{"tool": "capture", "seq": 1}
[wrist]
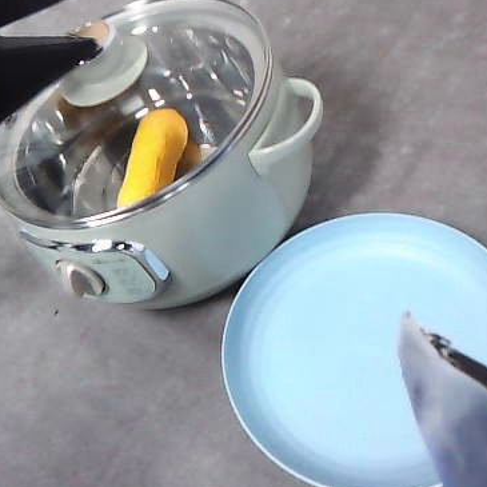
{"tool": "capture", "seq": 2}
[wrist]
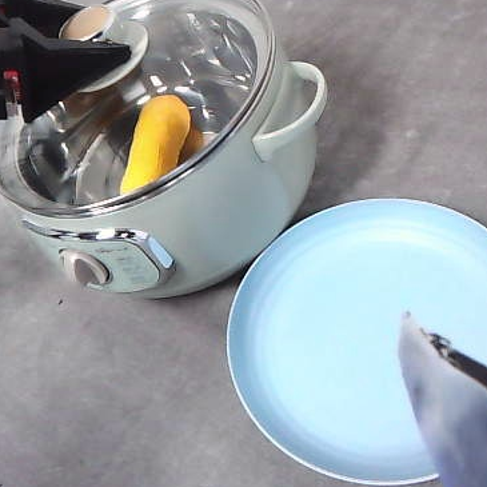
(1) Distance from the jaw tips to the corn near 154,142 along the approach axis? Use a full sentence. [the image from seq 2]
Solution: Looking down the gripper's axis, the fingertips are behind the corn near 154,142 by 36.4 cm.
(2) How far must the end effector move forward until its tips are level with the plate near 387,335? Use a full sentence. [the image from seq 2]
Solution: Along the gripper's pointing direction, the plate near 387,335 lies ahead of the fingertips by 23.7 cm.
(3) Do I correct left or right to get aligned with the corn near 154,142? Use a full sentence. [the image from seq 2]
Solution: The lateral correction needed for the corn near 154,142 is to the left.
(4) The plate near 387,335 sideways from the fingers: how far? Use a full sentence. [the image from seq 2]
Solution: The horizontal offset in the image from the tool tip to the plate near 387,335 is 12.9 cm right.
